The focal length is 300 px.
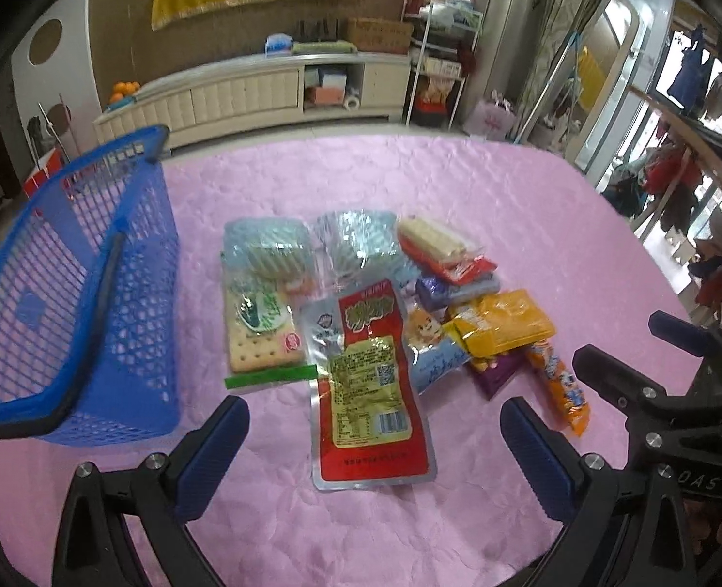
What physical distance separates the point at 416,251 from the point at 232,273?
0.538 ft

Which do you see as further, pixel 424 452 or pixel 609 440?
pixel 609 440

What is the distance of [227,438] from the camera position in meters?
0.086

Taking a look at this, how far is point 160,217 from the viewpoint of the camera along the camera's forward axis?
0.198m

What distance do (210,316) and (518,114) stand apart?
6.752 ft

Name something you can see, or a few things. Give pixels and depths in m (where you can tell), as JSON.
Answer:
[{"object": "big blue basket", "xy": [78, 295]}, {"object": "snacks", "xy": [368, 295], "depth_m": 0.213}, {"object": "red packet", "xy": [371, 397], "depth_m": 0.185}, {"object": "pink cloth", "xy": [465, 189], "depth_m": 0.379}]

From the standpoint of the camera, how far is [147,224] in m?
0.162

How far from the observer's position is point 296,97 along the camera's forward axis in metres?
1.259

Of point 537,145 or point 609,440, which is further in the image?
point 537,145

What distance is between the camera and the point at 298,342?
0.697 ft

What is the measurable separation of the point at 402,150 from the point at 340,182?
14.1 centimetres

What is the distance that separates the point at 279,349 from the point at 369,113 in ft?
5.424

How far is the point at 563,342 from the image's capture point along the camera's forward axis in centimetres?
24.4

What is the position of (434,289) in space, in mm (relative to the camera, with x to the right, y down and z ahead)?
(61, -4, 242)

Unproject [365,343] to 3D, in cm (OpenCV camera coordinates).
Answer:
(0.3, 3.4, 20.1)

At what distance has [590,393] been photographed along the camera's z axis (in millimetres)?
212

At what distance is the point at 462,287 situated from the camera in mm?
246

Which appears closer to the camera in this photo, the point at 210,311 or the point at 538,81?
the point at 210,311
